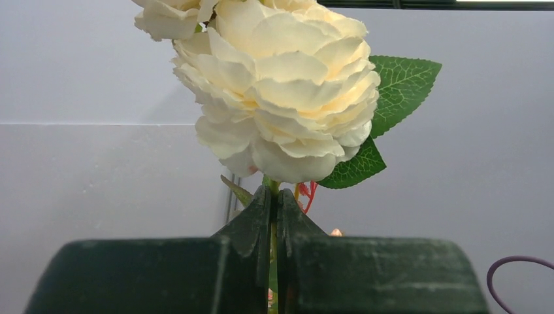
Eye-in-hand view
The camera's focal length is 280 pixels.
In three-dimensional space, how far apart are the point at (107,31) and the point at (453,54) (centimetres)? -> About 72.9 cm.
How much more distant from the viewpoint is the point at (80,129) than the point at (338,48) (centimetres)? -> About 39.0 cm.
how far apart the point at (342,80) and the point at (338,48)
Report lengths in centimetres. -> About 1.0 cm.
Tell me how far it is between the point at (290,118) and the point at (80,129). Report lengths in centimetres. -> About 52.3 cm.
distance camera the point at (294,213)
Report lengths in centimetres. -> About 10.2 cm.
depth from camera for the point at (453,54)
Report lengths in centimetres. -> About 63.9 cm.
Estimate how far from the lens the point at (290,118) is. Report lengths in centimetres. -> About 8.3 cm.
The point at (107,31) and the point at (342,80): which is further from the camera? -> The point at (107,31).
